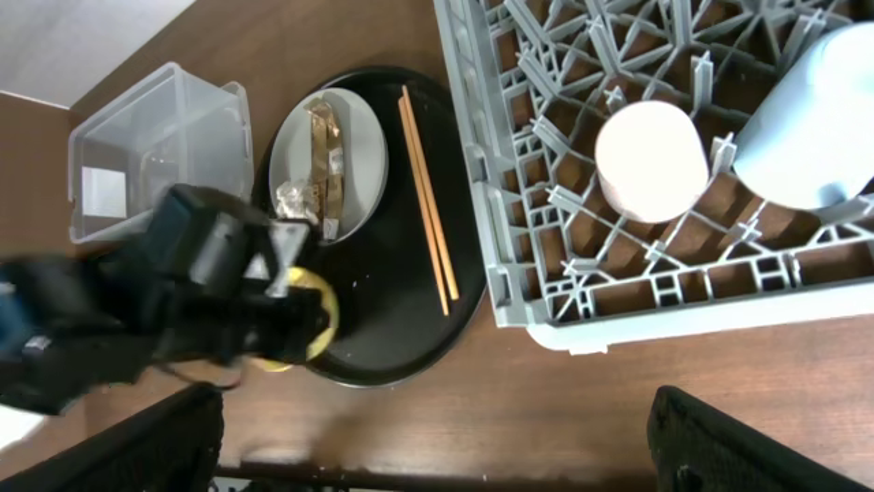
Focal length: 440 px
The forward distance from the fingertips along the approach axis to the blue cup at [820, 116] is 17.7 cm.
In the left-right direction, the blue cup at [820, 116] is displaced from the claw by 21.0 cm to the right.
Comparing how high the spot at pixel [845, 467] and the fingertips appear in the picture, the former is lower.
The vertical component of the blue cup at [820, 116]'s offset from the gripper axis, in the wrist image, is 3.5 cm up.
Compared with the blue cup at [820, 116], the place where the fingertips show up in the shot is lower.
